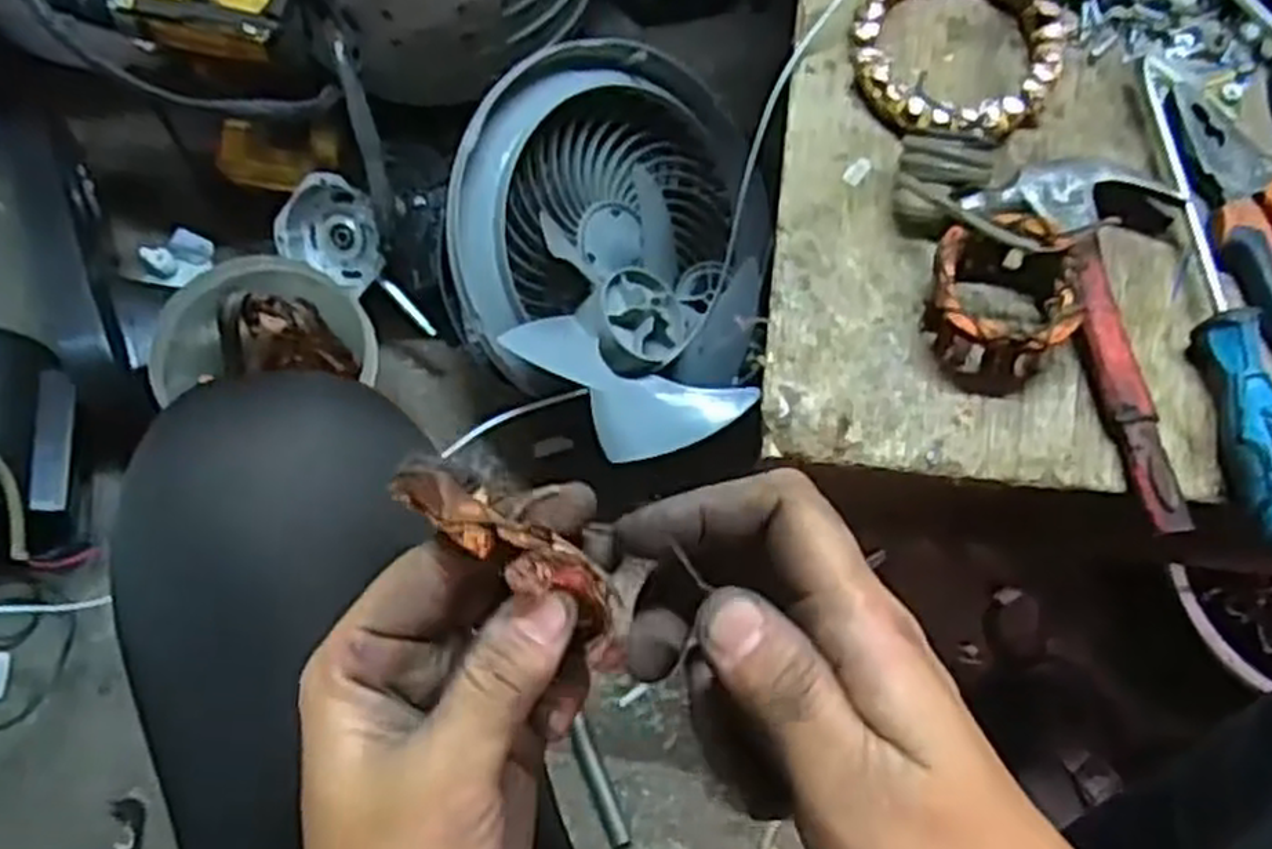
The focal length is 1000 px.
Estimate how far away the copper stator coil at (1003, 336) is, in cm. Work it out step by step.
Endpoints: (1013, 215), (1013, 393)
Actual span ≈ 8.1 cm
Span in pixels = 393 - 215 = 178 px
Distance = focal length * actual span / span in pixels = 1000 * 8.1 / 178 = 45.5 cm
